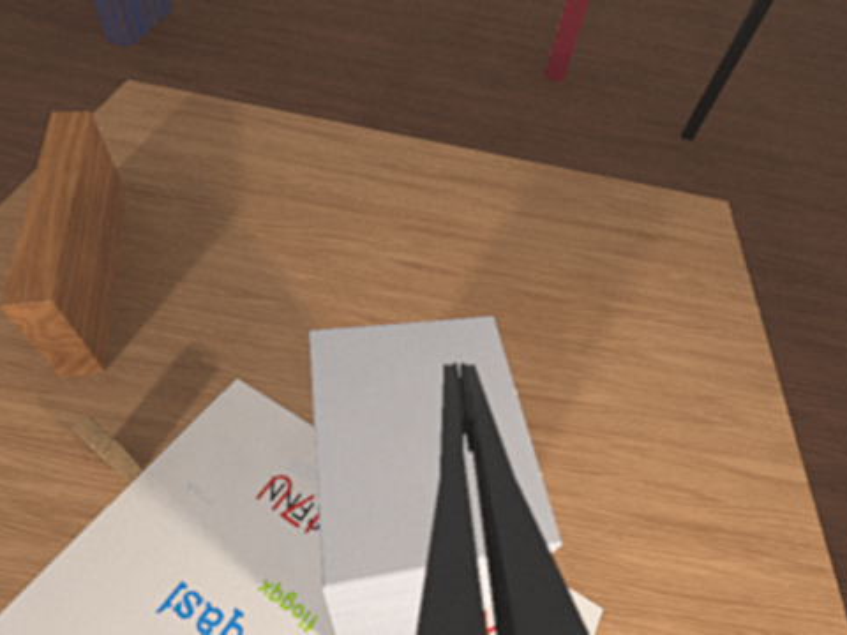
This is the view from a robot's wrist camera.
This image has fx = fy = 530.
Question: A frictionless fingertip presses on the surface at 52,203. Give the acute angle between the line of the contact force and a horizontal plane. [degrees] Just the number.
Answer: 90

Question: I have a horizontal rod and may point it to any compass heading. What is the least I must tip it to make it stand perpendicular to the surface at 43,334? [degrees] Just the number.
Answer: 0

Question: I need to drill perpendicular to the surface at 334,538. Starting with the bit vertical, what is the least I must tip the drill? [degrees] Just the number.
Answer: 0

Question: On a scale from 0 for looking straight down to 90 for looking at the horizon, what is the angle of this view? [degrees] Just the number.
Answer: 37

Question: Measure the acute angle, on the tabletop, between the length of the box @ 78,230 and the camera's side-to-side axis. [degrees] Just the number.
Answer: 76

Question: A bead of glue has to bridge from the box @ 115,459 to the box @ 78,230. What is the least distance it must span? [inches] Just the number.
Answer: 2.8

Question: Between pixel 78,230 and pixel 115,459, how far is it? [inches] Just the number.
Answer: 8.0

